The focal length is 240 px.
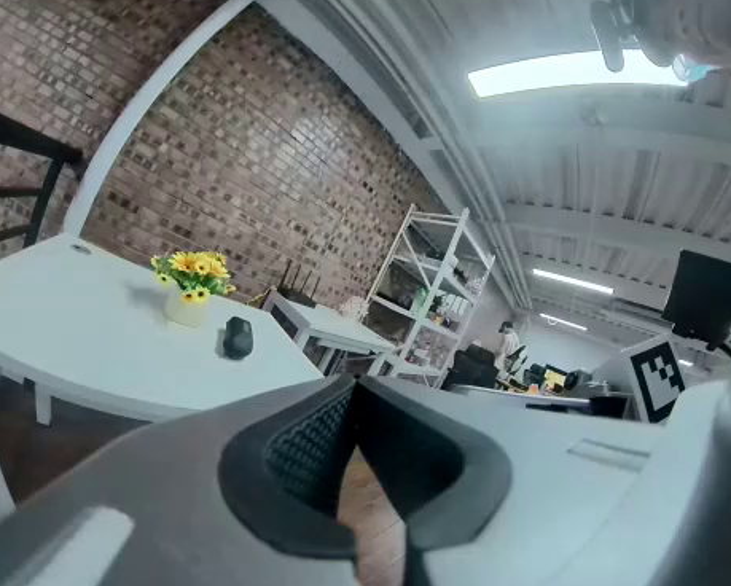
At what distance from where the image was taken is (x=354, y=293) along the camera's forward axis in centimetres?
218.9

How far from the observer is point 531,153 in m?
2.039

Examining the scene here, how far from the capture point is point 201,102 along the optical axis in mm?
908

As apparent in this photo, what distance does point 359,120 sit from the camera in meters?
1.614

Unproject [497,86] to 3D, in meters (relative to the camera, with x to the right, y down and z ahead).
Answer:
(0.810, -1.174, 1.006)

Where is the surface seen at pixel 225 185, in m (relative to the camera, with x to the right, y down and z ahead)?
(-0.831, -0.618, 1.192)

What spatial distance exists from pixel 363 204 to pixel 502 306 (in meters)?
5.009

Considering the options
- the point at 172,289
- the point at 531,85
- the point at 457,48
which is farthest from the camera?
the point at 457,48

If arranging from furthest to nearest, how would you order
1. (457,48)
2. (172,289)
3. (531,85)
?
(457,48) → (531,85) → (172,289)

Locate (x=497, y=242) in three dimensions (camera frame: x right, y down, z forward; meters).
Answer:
(2.127, -0.751, 3.547)

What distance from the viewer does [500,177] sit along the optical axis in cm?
265.5

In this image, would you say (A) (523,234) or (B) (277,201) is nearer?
(B) (277,201)

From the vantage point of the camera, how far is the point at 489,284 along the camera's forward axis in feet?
15.058

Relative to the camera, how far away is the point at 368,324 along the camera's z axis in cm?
249.6

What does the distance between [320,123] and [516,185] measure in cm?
261.4

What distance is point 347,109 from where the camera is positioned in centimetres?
151.5

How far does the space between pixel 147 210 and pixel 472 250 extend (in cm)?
269.9

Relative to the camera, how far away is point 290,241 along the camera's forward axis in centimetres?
160.5

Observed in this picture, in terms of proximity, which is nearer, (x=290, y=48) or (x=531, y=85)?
(x=531, y=85)

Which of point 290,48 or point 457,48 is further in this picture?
point 457,48

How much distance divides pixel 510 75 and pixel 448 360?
2.556 m

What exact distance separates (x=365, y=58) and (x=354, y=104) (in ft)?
2.143

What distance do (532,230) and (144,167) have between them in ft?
13.072
